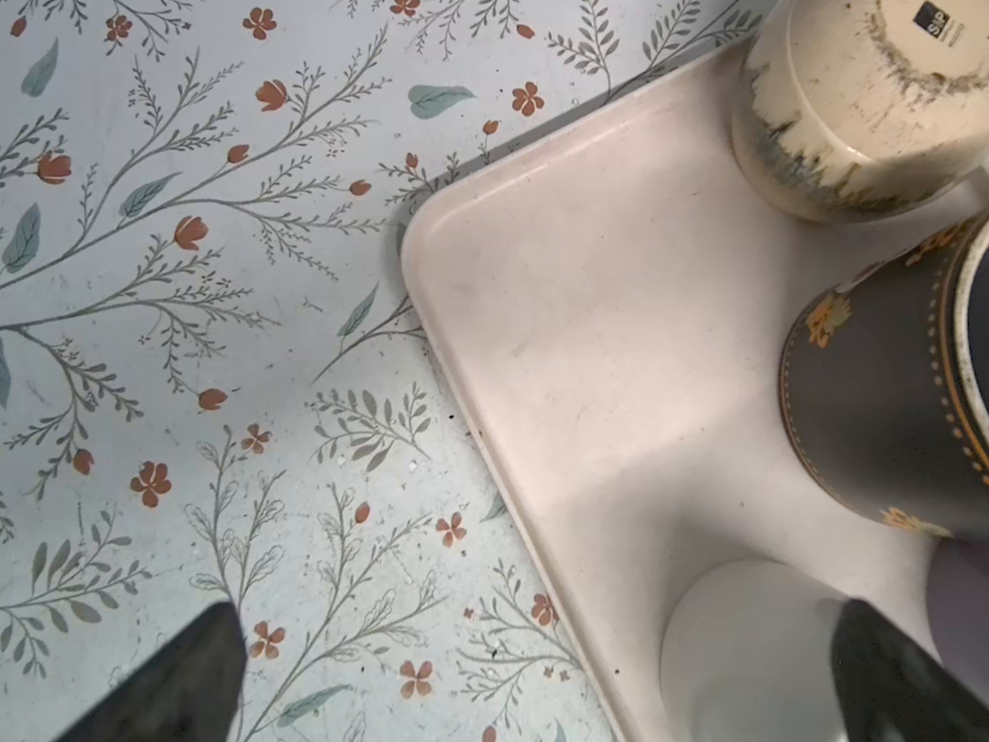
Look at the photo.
Straight-line distance, gripper fingertips to the pink tray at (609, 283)?
Answer:
About 194 millimetres.
